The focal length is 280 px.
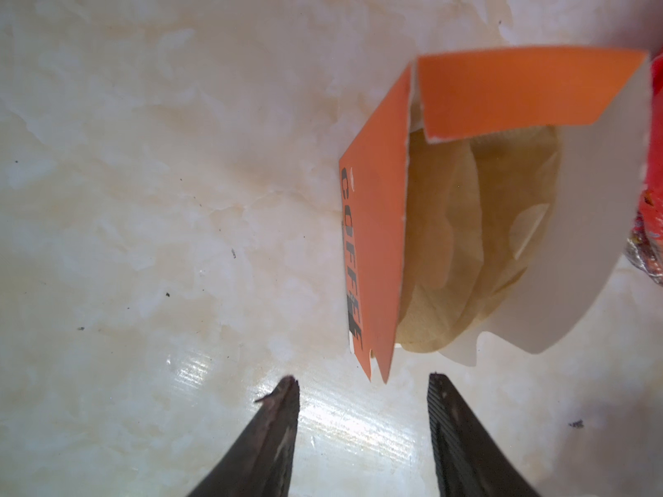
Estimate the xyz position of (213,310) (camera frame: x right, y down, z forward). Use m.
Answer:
(-0.067, 0.033, 0.171)

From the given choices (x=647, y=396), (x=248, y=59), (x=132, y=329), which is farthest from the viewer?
(x=647, y=396)

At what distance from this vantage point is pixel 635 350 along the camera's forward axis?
0.188 meters

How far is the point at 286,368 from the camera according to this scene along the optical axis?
17.9cm

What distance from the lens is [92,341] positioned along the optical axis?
0.172m

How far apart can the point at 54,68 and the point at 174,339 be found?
14.2 cm

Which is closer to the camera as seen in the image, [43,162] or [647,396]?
[43,162]

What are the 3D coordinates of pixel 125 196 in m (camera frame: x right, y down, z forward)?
(-0.108, -0.026, 0.160)

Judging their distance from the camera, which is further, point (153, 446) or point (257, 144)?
point (153, 446)

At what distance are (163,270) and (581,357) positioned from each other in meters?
0.283

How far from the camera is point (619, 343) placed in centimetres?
18.6

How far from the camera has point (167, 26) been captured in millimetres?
147

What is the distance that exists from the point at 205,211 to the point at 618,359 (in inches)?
11.83

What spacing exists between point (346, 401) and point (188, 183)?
15.5 centimetres

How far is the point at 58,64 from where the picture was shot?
0.149 metres

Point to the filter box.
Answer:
[372, 240]

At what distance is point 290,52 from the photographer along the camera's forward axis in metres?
0.150

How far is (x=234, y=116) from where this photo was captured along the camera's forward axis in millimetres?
155
